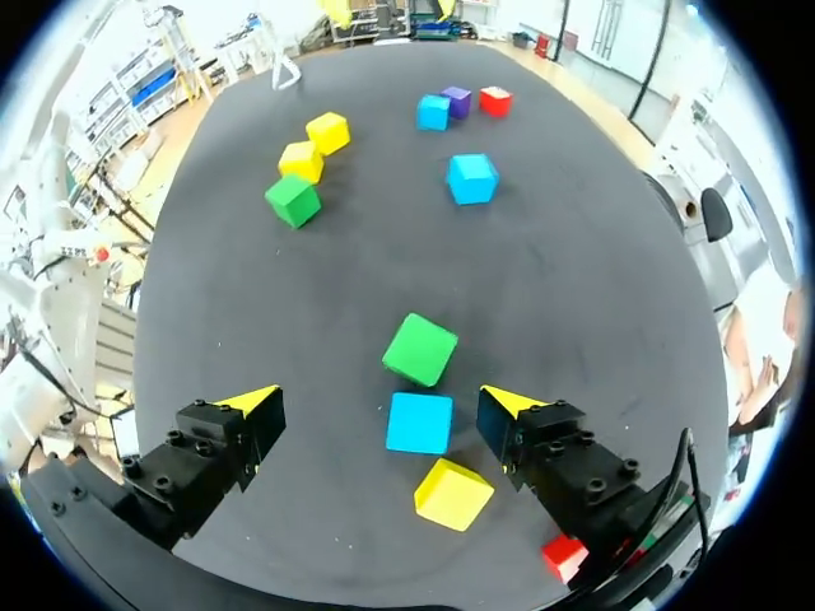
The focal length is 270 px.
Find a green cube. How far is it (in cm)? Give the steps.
Location: (420, 350)
Endpoints: (406, 377), (433, 324)
Apparent size = sqrt((433 - 406)**2 + (377 - 324)**2) = 59 px
True size ~ 3.1 cm
Distance from the camera = focal length * true size / apparent size = 270 * 3.1 / 59 = 14.2 cm
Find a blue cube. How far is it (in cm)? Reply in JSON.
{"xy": [420, 420], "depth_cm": 12.2}
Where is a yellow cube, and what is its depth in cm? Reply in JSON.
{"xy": [329, 133], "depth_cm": 22.5}
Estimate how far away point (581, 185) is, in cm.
21.9
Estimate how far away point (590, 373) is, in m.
0.150
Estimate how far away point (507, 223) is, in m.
0.201
